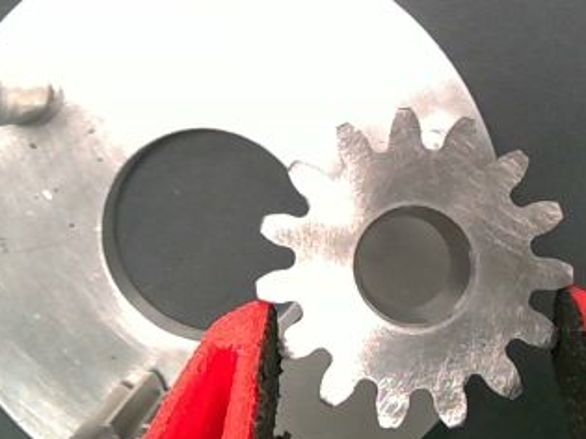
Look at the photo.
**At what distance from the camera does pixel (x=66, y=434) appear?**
Roughly 18.4 cm.

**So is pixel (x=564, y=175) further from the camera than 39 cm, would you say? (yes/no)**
no

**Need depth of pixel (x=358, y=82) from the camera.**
About 15.5 cm from the camera.

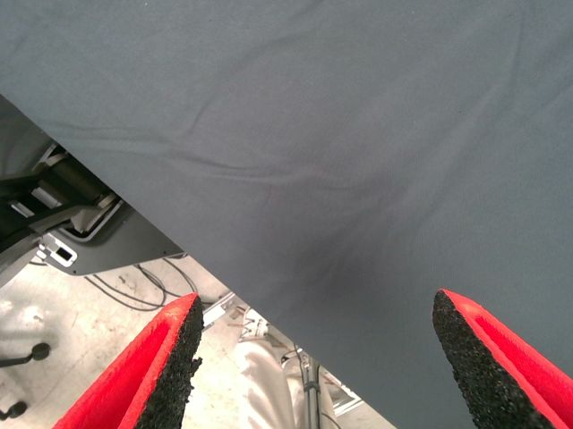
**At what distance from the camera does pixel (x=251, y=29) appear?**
Roughly 22.7 cm.

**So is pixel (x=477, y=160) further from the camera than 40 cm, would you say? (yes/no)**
no

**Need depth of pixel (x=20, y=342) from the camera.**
About 150.2 cm from the camera.

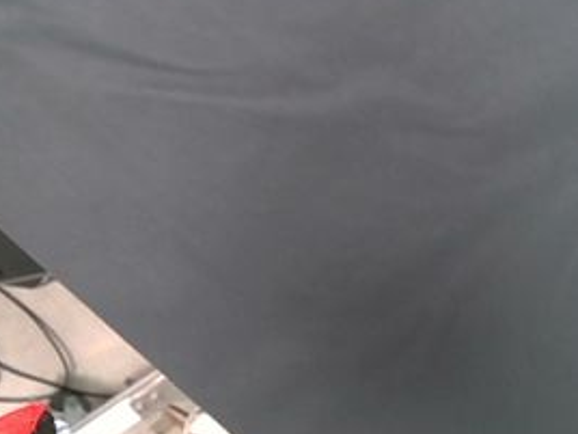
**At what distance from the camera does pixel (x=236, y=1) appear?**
Roughly 24.1 cm.

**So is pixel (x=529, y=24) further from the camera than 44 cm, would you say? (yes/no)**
no

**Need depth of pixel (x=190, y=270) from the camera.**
About 27.5 cm from the camera.

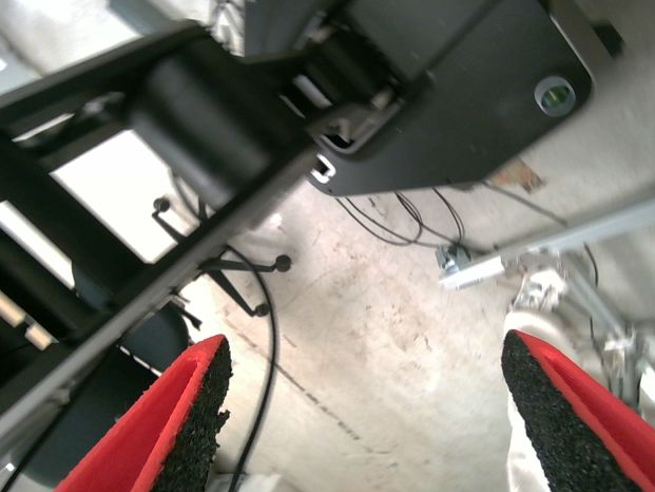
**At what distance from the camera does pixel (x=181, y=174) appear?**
Roughly 37.1 cm.

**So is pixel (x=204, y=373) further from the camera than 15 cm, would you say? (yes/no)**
no

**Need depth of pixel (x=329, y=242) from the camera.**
About 152.2 cm from the camera.

